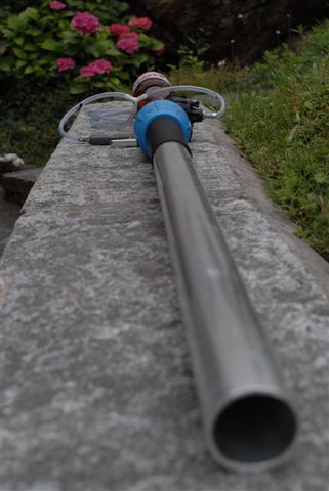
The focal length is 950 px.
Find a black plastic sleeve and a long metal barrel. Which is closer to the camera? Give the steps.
Black plastic sleeve: at (164, 134), depth ≈ 129.8 cm
Long metal barrel: at (220, 328), depth ≈ 87.4 cm
Compare the depths: 87.4 < 129.8
Closer: long metal barrel
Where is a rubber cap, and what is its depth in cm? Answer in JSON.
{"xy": [158, 114], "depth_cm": 134.1}
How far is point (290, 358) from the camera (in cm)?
93.6
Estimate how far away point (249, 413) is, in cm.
85.7
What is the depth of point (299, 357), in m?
0.938
